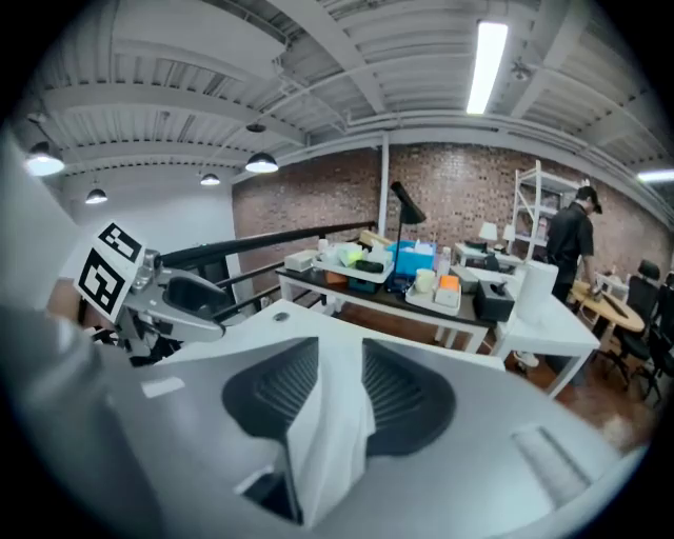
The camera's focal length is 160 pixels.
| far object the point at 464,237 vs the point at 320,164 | the point at 320,164 |
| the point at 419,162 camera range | 2.14 meters |
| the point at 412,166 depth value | 2.22 meters |
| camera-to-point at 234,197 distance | 5.09 meters |
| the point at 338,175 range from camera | 2.92 meters |
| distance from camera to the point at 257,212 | 4.48 meters |
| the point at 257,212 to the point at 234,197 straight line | 1.77 meters |
